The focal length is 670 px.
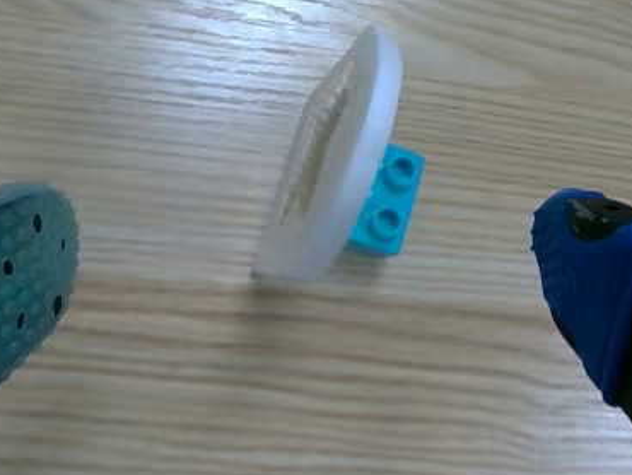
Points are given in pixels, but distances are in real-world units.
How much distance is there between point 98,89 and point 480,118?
0.131m

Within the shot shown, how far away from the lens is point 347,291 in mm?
222

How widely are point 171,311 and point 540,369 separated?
0.127m

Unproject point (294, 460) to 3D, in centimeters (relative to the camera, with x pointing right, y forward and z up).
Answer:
(-0.6, 21.3, -6.9)

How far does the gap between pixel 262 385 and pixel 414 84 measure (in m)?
0.115

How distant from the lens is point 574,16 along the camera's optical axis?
0.250 m

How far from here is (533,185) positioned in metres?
0.240

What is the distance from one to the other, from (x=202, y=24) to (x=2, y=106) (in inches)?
2.61

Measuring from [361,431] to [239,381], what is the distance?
0.042m

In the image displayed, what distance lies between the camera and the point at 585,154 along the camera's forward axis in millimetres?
245

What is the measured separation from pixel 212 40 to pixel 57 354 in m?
0.109

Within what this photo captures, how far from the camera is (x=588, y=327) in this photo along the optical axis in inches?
4.15

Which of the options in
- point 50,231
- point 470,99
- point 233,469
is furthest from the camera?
point 470,99

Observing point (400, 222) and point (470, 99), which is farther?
point (470, 99)

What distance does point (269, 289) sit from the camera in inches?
8.53

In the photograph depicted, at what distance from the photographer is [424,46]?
0.775 ft

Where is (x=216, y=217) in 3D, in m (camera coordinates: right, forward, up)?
(-0.031, 0.216, 0.006)

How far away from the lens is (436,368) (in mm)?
225

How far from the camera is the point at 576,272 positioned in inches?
4.25

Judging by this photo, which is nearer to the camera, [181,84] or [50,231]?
[50,231]

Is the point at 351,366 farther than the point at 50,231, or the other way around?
the point at 351,366

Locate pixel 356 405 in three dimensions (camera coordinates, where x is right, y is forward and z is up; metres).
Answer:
(0.013, 0.219, -0.054)

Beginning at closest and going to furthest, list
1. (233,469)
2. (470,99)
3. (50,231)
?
1. (50,231)
2. (233,469)
3. (470,99)
